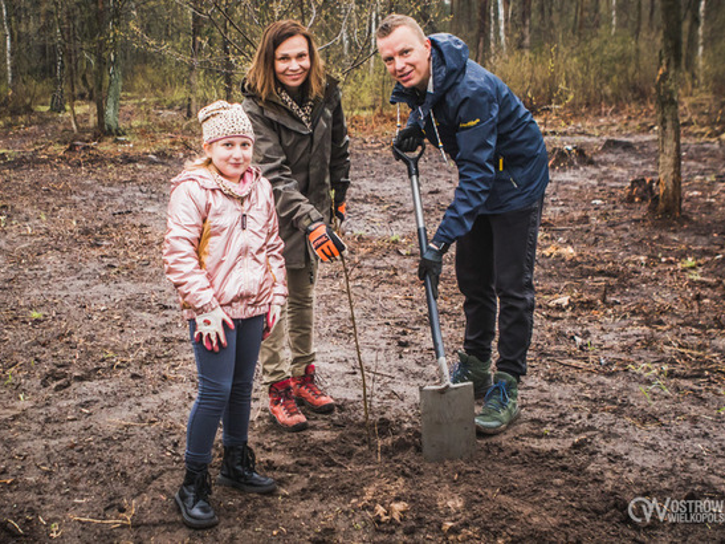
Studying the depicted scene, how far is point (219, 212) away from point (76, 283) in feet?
12.9

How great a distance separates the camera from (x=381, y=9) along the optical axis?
26.1 ft

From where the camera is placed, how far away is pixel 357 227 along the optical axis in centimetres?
791

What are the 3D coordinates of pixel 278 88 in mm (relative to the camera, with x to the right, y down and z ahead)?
(-430, -945, 3287)

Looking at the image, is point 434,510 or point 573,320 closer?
point 434,510

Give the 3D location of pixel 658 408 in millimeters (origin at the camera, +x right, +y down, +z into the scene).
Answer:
(1687, 776, 3700)

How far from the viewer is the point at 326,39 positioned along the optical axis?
1294cm

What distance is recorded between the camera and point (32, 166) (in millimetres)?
11078

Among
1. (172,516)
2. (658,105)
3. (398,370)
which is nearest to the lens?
(172,516)

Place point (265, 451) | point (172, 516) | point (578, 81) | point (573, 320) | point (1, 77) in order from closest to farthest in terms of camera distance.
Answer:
1. point (172, 516)
2. point (265, 451)
3. point (573, 320)
4. point (578, 81)
5. point (1, 77)

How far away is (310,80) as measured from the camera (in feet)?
10.8

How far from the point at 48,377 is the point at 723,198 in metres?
8.38

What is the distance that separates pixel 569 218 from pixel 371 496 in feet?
20.2

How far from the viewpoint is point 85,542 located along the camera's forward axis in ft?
8.38

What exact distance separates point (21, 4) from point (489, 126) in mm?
29438

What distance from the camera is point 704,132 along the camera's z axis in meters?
13.3

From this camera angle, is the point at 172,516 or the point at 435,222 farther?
the point at 435,222

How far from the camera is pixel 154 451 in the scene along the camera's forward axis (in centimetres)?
323

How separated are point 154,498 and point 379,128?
13479 millimetres

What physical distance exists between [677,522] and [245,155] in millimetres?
2332

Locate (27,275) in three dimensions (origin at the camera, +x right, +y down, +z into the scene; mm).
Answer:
(-3192, 31, 6016)

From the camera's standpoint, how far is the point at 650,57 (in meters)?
16.4

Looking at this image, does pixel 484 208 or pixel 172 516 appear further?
pixel 484 208
